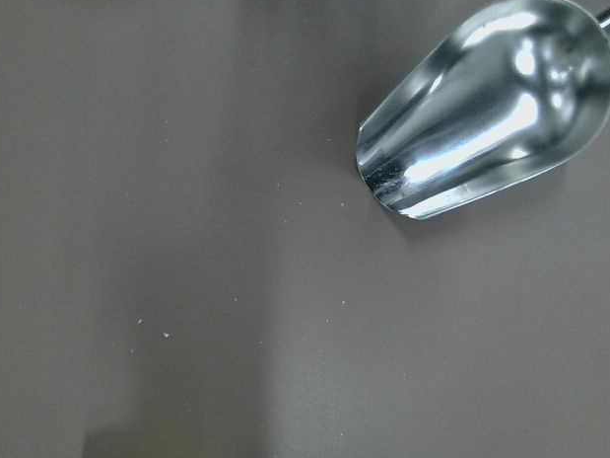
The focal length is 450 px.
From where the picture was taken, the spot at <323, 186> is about 29.7 cm away.
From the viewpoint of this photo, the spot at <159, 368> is 30.0 cm away.
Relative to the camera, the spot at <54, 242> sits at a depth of 29.7 cm.
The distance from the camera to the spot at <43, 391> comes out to 29.9 cm.
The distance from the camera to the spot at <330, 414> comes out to 30.1 cm.
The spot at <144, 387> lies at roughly 30.0 cm from the camera.
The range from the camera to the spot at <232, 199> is 29.7 cm.
